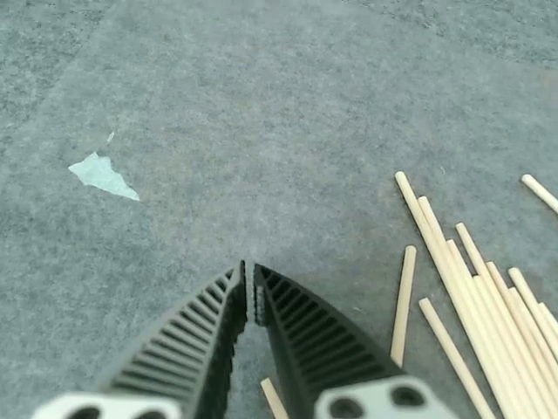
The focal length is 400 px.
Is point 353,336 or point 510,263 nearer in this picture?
point 353,336

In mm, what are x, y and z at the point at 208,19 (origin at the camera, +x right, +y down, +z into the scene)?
(-32, -97, 206)

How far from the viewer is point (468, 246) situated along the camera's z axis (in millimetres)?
189

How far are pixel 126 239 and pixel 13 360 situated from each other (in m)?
0.057

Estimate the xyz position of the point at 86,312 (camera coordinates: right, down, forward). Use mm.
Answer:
(-71, 40, 152)

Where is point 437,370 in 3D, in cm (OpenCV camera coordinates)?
(7.1, 7.0, 17.1)

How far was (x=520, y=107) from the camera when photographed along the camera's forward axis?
0.223 m

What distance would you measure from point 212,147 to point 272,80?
0.161ft

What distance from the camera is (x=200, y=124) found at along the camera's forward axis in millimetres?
186

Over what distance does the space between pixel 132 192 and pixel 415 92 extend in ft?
0.508

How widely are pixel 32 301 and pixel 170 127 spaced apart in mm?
91

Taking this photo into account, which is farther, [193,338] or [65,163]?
[65,163]

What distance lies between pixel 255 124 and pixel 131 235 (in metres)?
0.077

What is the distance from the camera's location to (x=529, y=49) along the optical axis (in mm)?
237

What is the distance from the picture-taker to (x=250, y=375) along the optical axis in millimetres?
155

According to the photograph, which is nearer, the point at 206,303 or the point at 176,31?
the point at 206,303

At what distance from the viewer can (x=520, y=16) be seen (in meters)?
0.245

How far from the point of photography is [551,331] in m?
0.182

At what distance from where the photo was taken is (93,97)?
0.591 ft

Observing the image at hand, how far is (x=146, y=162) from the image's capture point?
0.575 feet
